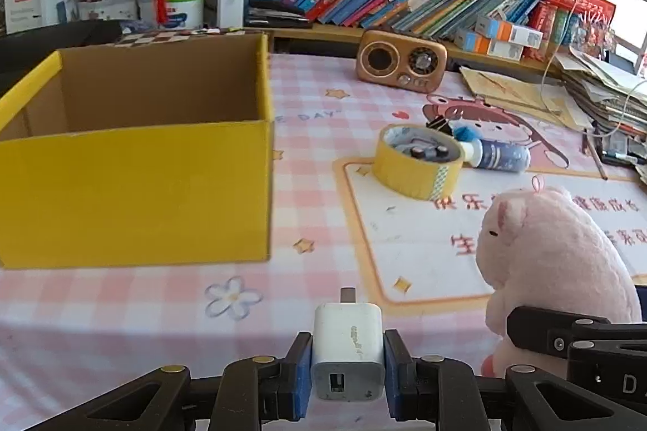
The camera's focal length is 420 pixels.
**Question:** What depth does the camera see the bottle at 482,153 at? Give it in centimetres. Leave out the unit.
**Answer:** 45.1

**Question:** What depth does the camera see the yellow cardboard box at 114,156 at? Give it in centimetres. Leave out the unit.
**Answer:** 22.2

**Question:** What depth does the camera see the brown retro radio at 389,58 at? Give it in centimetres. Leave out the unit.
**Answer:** 59.3

